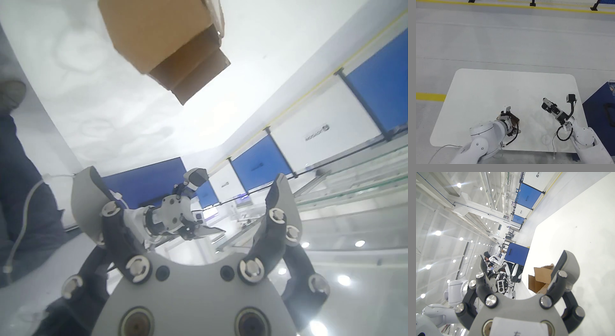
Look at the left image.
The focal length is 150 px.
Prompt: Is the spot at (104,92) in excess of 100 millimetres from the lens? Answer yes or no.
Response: Yes.

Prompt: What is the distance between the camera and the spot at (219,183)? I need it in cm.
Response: ~472.9 centimetres.

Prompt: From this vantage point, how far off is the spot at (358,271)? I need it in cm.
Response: ~294.3 centimetres.

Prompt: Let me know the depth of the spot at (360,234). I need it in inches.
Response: ~141.5 inches.

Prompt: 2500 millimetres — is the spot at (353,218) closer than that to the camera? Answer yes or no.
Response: No.

